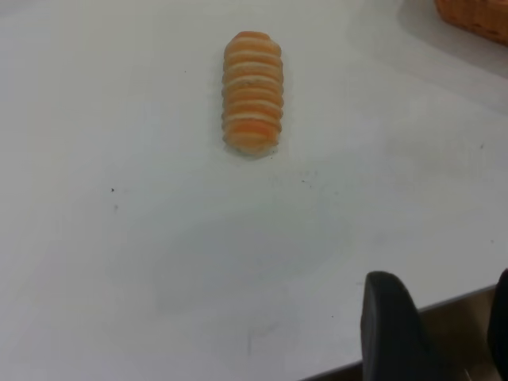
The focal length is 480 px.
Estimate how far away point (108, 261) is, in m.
0.47
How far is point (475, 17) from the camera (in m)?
0.52
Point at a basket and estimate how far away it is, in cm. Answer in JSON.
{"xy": [484, 17], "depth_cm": 51.4}
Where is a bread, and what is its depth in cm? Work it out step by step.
Pixel: (252, 78)
Opposite edges: (222, 93), (282, 93)
Apparent size = 282 - 222 = 60 px
Actual size: about 6.2 cm
Distance from the camera = focal length * actual size / apparent size = 480 * 6.2 / 60 = 49.6 cm
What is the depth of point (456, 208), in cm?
45.9
